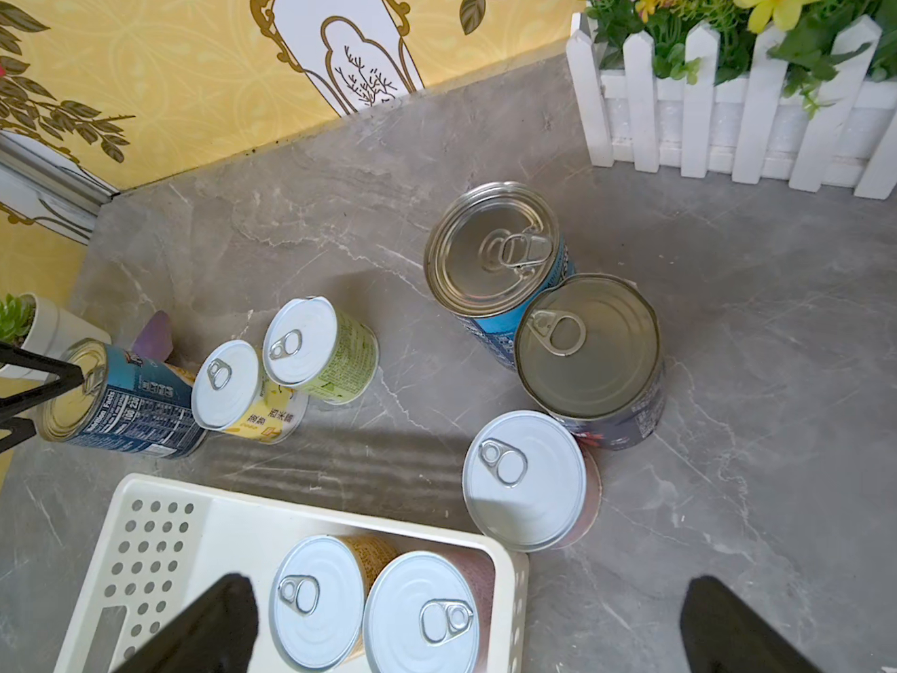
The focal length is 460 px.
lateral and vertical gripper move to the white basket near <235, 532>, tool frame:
8.1 inches to the left, 9.6 inches down
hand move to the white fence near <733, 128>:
7.2 inches to the right, 2.7 inches up, 10.9 inches forward
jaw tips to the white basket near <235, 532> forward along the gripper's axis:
9.2 inches
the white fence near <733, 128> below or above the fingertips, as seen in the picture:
above
